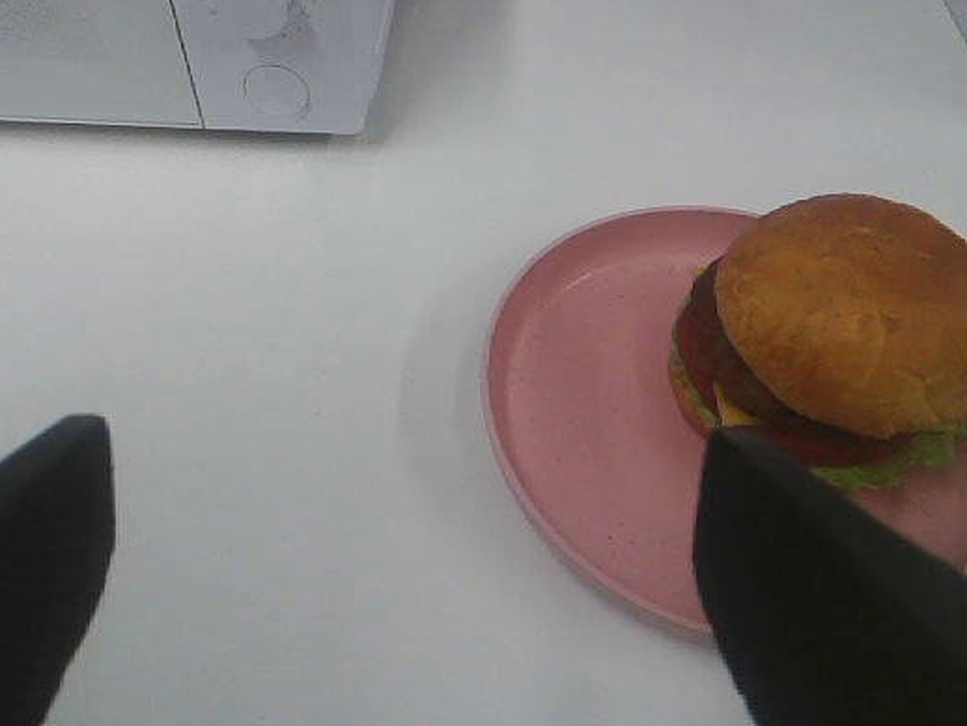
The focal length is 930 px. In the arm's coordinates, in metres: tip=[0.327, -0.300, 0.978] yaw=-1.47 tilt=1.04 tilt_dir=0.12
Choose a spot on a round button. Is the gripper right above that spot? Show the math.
Round button: pixel (275, 90)
Where the gripper would land: below the image
Gap right in the image ≈ -0.079 m
Gap up in the image ≈ 0.340 m
Image right, in the arm's axes = (cos(yaw), sin(yaw)) = (cos(-1.47), sin(-1.47)) = (0.101, -0.995)
Image up, in the arm's axes = (-sin(yaw), cos(yaw)) = (0.995, 0.101)
Move = gap right × image right + gap up × image up = -0.079 × (0.101, -0.995) + 0.340 × (0.995, 0.101) = (0.330, 0.113) m
Target = tip + move = (0.327, -0.300) + (0.330, 0.113) = (0.657, -0.187) m
Length of the move = √(0.330² + 0.113²) = 0.349 m
Lined up (within 0.02 m)? 0.349 ≥ 0.02, so no
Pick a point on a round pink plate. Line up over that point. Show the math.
Round pink plate: pixel (598, 450)
Where the gripper would land: below the image
Gap right in the image ≈ 0.070 m
Gap up in the image ≈ 0.134 m
Image right, in the arm's axes = (cos(yaw), sin(yaw)) = (cos(-1.47), sin(-1.47)) = (0.101, -0.995)
Image up, in the arm's axes = (-sin(yaw), cos(yaw)) = (0.995, 0.101)
Move = gap right × image right + gap up × image up = 0.070 × (0.101, -0.995) + 0.134 × (0.995, 0.101) = (0.140, -0.056) m
Target = tip + move = (0.327, -0.300) + (0.140, -0.056) = (0.467, -0.356) m
Length of the move = √(0.140² + (-0.056)²) = 0.151 m
Lined up to begin with (within 0.02 m)? 0.151 ≥ 0.02, so no
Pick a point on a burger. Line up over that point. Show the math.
Burger: pixel (844, 335)
Where the gripper would land: below the image
Gap right in the image ≈ 0.145 m
Gap up in the image ≈ 0.138 m
Image right, in the arm's axes = (cos(yaw), sin(yaw)) = (cos(-1.47), sin(-1.47)) = (0.101, -0.995)
Image up, in the arm's axes = (-sin(yaw), cos(yaw)) = (0.995, 0.101)
Move = gap right × image right + gap up × image up = 0.145 × (0.101, -0.995) + 0.138 × (0.995, 0.101) = (0.152, -0.130) m
Target = tip + move = (0.327, -0.300) + (0.152, -0.130) = (0.479, -0.430) m
Length of the move = √(0.152² + (-0.130)²) = 0.200 m
Lined up to begin with (within 0.02 m)? 0.200 ≥ 0.02, so no
